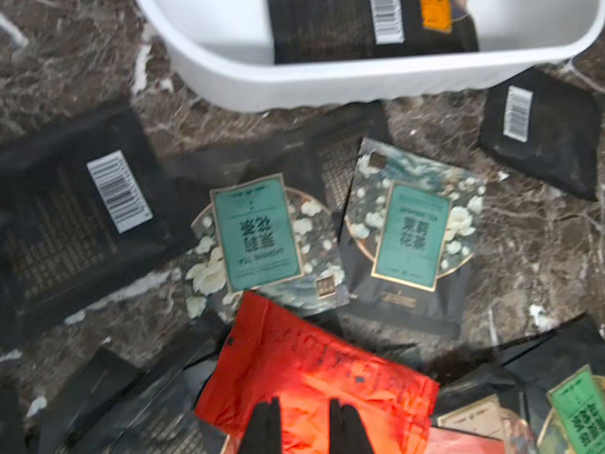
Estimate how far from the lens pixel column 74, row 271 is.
That's 185 millimeters.
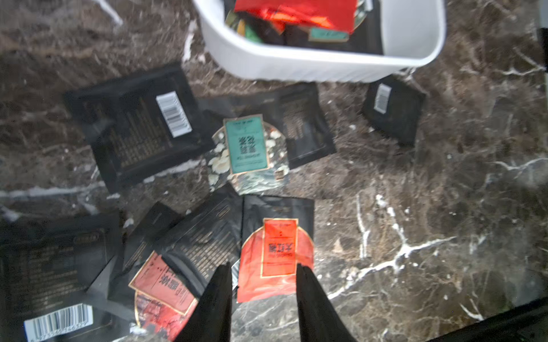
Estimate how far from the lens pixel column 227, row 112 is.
That's 181 millimeters.
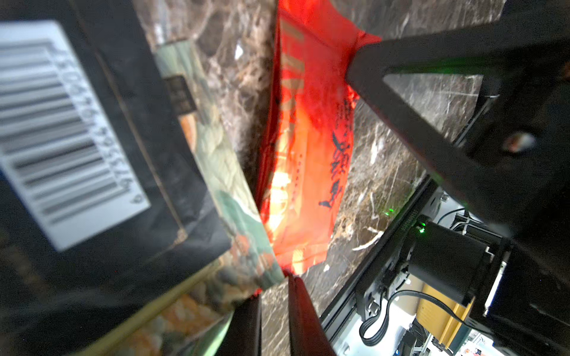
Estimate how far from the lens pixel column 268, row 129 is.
That's 75 millimeters.
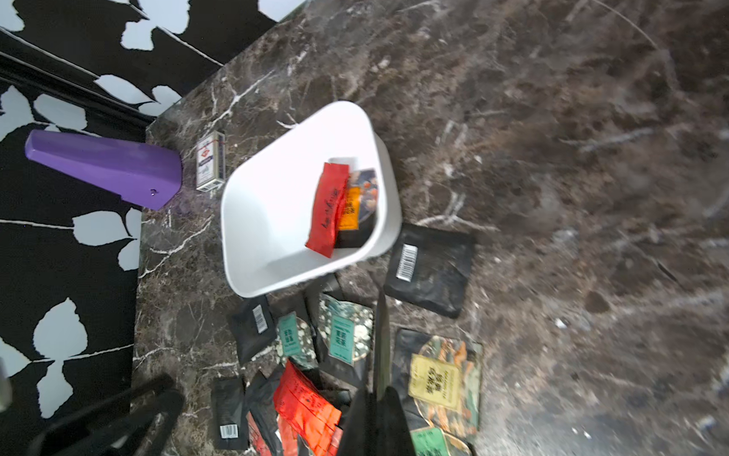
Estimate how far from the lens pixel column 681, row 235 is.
That's 201 millimeters.
